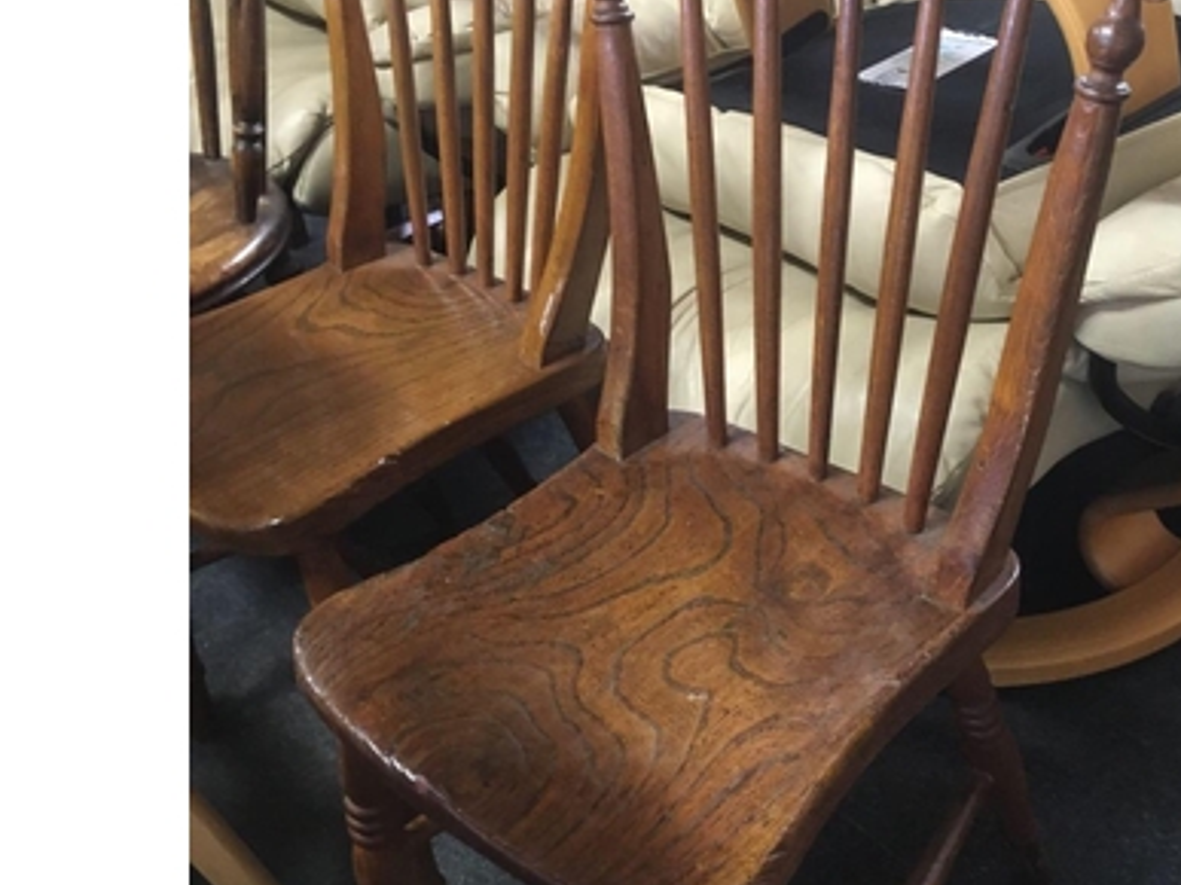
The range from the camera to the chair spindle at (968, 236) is one thousand forty-five millimetres.
